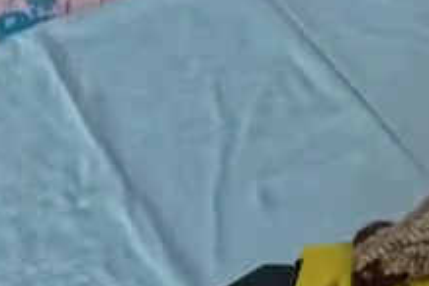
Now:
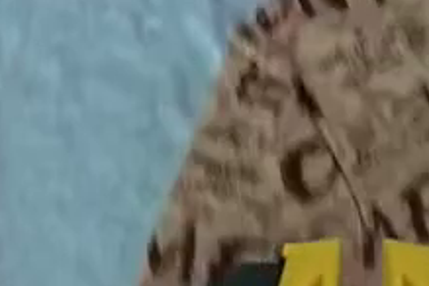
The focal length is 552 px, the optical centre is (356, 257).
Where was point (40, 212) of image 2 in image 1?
out of view
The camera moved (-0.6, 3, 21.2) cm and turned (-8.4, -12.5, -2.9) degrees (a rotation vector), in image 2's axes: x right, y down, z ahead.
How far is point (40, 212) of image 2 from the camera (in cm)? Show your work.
In image 1: out of view, so can't triangulate
Depth: about 36.4 cm
